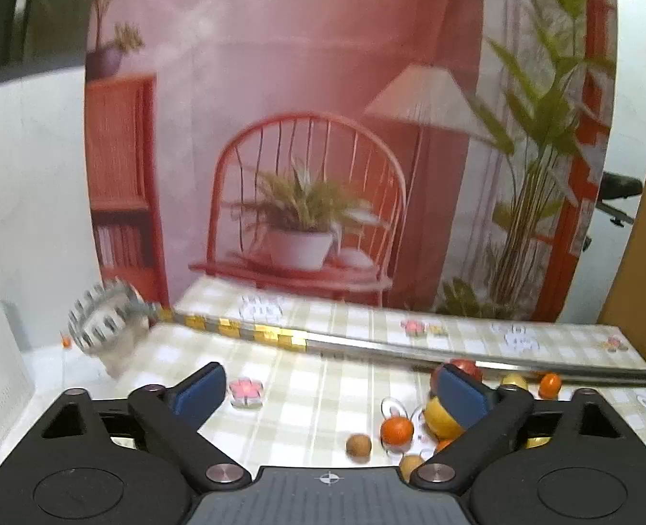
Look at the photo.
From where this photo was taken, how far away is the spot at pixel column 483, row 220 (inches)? ~28.6 inches
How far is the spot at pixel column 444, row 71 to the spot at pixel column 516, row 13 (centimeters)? ~22.7 centimeters
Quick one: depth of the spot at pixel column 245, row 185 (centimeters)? ~71.8 centimeters
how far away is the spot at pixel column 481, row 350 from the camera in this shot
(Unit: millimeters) ~539 millimeters
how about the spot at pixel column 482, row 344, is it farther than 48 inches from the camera no
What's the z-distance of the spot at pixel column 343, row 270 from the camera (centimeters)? ~79.6 centimeters
